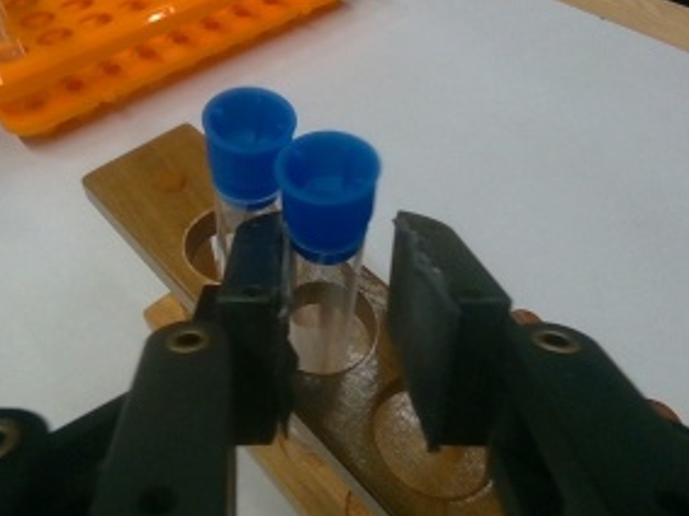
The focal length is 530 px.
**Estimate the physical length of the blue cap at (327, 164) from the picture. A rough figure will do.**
Measured along its longest side, the blue cap at (327, 164) is about 2 centimetres.

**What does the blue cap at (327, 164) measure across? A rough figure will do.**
The blue cap at (327, 164) is approximately 1 centimetre in width.

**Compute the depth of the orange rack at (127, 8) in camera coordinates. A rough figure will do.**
Along the camera's viewing axis, the orange rack at (127, 8) is 28 centimetres out.

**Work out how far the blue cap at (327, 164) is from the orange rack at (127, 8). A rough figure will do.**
Between the blue cap at (327, 164) and the orange rack at (127, 8), the distance is 25 centimetres.

